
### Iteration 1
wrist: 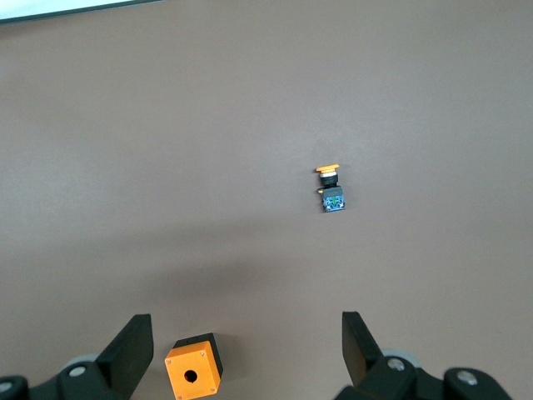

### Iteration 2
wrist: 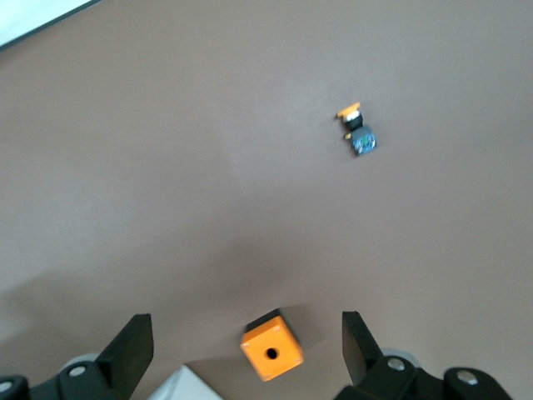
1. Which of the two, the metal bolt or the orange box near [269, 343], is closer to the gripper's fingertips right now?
The metal bolt
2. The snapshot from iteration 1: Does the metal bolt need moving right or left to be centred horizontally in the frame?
Left
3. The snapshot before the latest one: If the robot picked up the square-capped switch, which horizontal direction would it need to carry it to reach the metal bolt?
Right
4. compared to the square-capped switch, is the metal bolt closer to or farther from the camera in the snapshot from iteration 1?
Closer
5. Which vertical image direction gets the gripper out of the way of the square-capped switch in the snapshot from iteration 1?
Up
